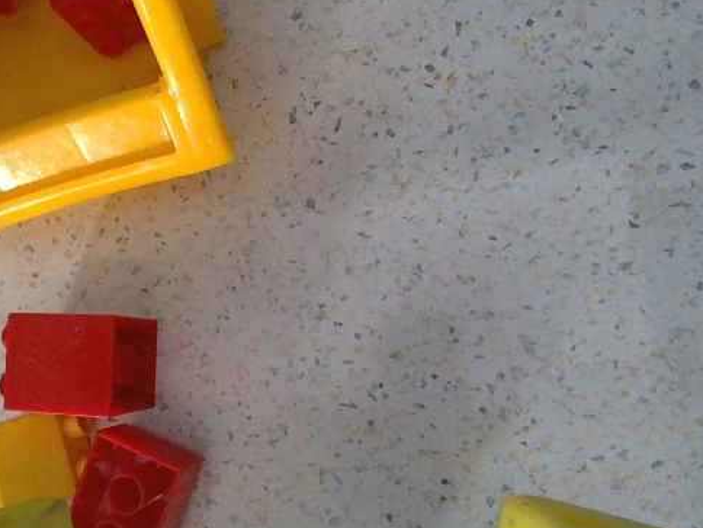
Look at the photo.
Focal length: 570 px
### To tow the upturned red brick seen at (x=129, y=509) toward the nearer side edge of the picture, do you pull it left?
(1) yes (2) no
(1)

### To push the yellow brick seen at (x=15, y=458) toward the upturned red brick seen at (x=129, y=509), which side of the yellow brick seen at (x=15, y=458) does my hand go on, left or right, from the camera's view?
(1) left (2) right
(1)

